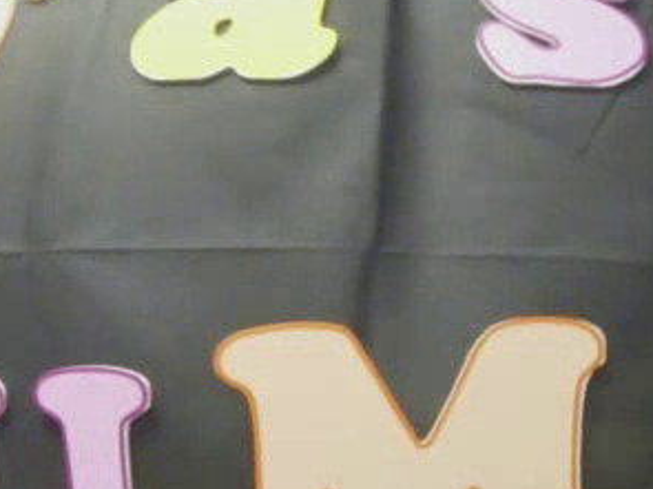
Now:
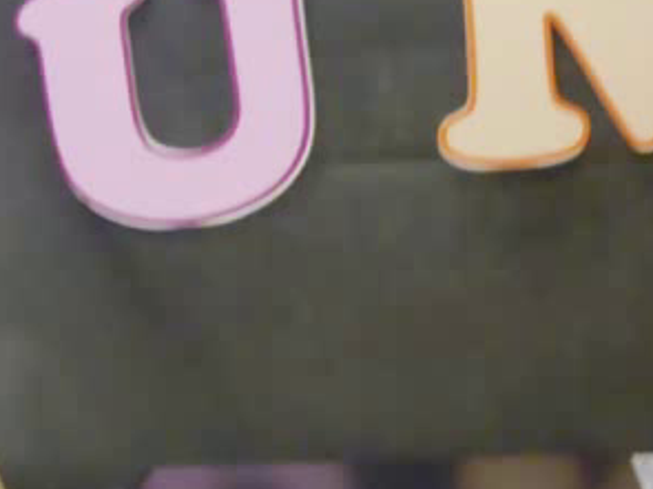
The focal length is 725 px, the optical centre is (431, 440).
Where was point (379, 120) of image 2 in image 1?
out of view
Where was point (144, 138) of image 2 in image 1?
out of view
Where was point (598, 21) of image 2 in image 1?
out of view
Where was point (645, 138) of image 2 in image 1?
out of view
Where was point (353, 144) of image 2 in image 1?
out of view
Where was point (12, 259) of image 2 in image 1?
out of view
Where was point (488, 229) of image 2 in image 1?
out of view
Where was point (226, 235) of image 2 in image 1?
out of view
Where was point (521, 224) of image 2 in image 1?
out of view
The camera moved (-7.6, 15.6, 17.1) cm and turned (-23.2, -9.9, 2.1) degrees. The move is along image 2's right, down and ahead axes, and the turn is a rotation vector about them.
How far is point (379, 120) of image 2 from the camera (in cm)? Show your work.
Match in image 1: out of view, so can't triangulate
Depth by eye ≈ 53.7 cm
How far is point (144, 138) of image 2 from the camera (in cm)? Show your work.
Match in image 1: out of view, so can't triangulate
Depth by eye ≈ 55.4 cm
